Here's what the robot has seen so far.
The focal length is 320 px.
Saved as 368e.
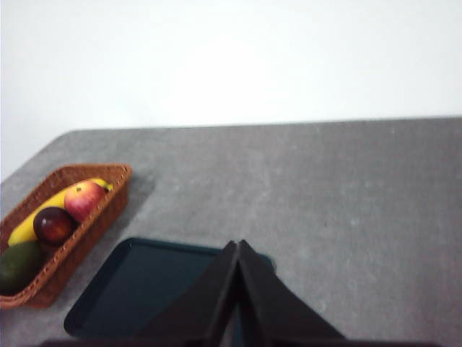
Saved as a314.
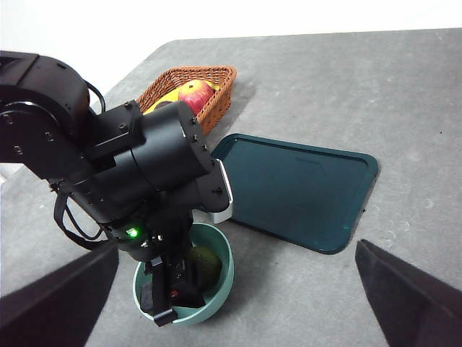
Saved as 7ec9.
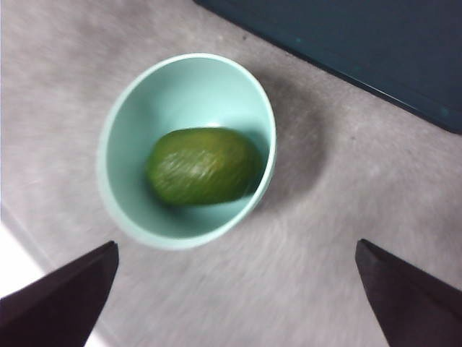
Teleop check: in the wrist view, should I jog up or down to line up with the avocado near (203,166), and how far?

0.005 m up

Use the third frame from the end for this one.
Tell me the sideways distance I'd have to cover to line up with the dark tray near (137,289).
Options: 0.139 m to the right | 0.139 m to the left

0.139 m to the left

